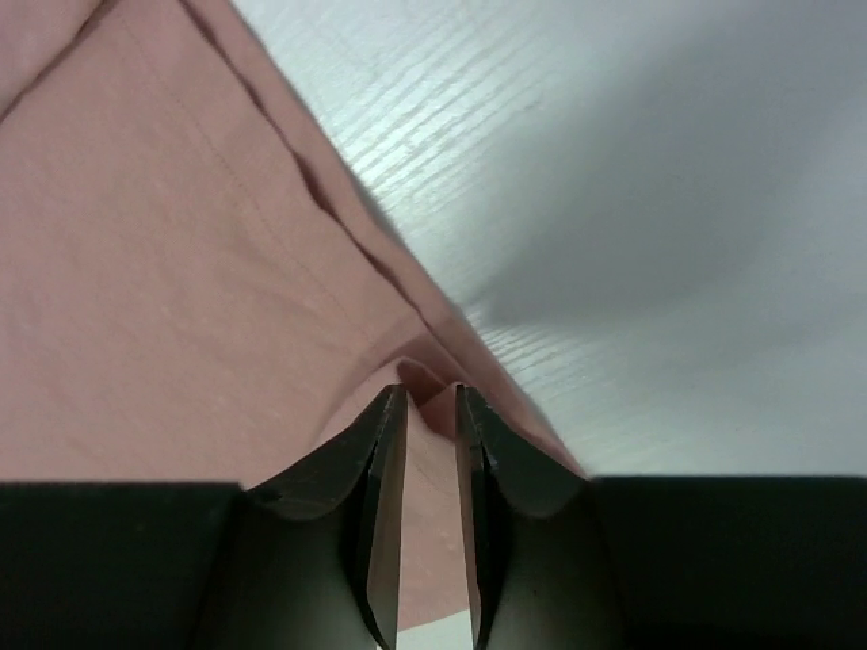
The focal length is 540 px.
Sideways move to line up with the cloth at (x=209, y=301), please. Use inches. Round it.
From here, 3 in left.
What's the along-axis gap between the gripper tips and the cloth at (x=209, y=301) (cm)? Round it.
Estimated 4 cm.
